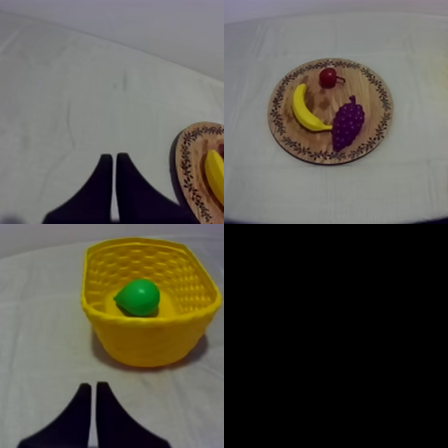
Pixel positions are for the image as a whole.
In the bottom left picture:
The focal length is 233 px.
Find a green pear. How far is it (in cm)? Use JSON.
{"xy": [138, 296], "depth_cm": 36.2}
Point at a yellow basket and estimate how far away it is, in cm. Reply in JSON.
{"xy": [152, 346], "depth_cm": 27.1}
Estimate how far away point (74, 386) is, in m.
0.304
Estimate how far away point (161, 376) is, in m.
0.308
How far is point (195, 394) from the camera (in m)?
0.286
